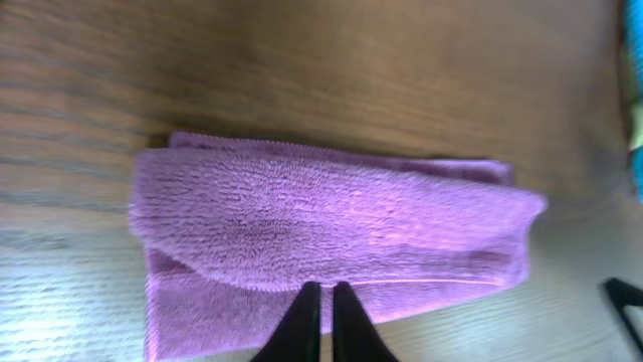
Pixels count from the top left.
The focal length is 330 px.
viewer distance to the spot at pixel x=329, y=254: 20 cm
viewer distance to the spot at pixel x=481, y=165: 28 cm
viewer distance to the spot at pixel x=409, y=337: 27 cm
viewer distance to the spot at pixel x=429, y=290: 24 cm
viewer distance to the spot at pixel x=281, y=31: 19 cm
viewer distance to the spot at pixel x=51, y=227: 15 cm
